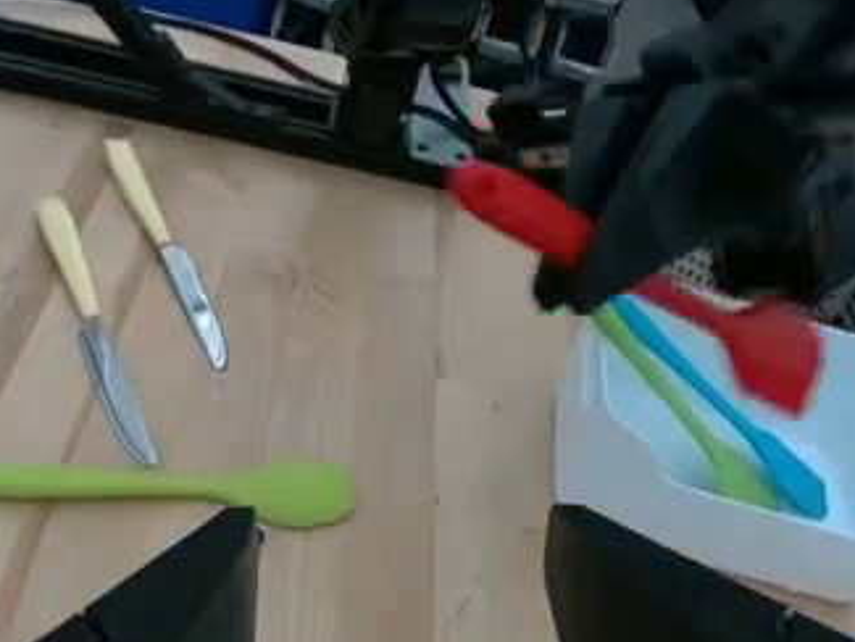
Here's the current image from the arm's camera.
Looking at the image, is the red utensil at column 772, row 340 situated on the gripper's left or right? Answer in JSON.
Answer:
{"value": "right"}
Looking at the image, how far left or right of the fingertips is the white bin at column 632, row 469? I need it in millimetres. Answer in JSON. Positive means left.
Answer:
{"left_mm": -142}
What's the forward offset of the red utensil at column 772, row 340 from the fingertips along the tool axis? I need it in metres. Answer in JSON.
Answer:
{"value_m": 0.212}
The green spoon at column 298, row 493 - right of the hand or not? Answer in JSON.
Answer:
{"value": false}
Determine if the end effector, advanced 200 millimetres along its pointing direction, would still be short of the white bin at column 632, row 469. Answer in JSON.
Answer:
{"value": true}
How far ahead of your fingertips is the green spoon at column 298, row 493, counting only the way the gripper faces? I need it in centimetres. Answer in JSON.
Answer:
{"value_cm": 29.4}
